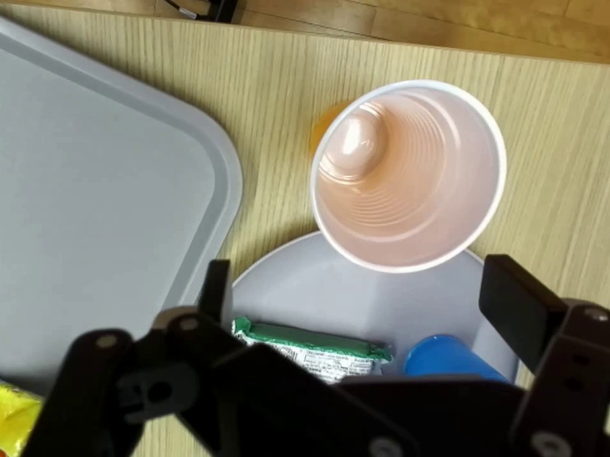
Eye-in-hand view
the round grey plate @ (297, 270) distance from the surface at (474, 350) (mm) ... 168
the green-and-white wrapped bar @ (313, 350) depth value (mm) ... 354
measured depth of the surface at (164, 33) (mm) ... 291
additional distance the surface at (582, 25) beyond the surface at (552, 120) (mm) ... 703
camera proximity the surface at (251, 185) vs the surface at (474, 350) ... surface at (251, 185)
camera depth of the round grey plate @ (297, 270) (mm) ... 355
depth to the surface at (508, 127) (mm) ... 343
